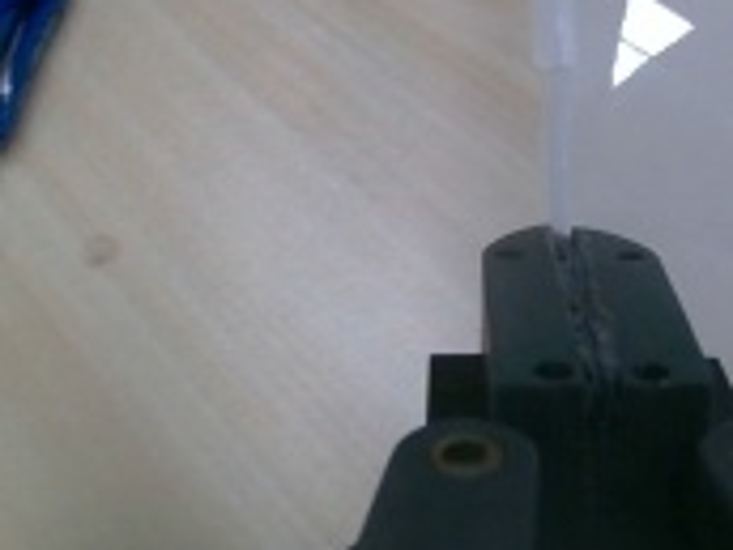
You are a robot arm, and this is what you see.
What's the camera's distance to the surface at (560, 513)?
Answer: 77 mm
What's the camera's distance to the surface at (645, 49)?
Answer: 173 mm
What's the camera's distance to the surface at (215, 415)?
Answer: 142 mm
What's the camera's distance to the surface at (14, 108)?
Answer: 173 mm
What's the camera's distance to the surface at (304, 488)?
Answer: 134 mm
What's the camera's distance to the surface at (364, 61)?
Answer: 176 mm
